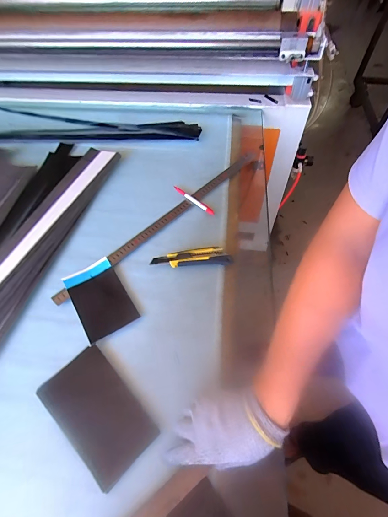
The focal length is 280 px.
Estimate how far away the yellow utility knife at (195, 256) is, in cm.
56.1
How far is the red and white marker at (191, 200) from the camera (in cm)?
66.5
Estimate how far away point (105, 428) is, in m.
0.413
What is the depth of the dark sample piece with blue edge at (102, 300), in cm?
52.4
